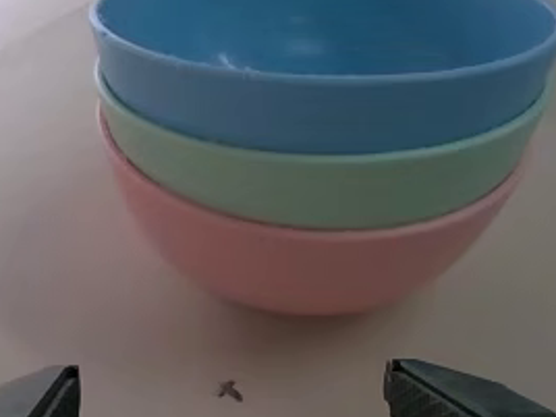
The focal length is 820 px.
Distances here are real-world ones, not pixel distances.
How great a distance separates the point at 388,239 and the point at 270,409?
0.05m

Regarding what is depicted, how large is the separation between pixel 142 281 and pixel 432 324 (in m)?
0.09

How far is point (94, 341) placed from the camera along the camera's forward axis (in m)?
0.23

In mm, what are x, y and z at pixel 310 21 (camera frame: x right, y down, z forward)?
(10, -63, 298)

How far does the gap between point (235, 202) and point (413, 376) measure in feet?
0.38

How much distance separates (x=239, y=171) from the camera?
202mm

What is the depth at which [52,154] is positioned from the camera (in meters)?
0.32

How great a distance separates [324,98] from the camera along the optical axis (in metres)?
0.19

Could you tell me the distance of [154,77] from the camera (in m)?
0.20

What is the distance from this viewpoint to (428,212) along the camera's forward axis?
0.695 feet

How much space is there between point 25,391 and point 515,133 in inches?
6.33

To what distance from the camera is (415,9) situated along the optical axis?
0.29 m

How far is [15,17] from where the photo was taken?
0.42 m

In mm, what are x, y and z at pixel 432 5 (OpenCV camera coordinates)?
(49, -66, 291)

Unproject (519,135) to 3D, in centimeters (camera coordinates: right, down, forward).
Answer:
(5.9, -1.7, 21.9)

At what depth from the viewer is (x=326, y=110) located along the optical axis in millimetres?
191
